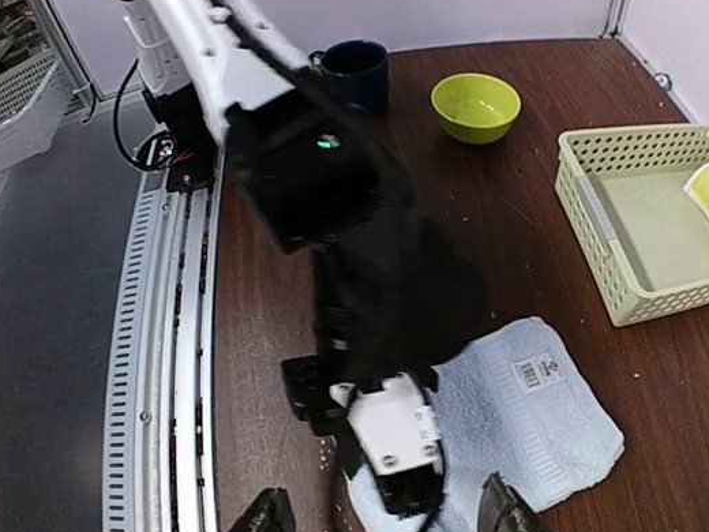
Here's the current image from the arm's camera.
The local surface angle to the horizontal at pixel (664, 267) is 1 degree.
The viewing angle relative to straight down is 33 degrees.
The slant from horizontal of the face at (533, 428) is 6 degrees.
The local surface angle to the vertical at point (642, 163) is 5 degrees.
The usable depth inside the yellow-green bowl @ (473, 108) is 4.2 cm.
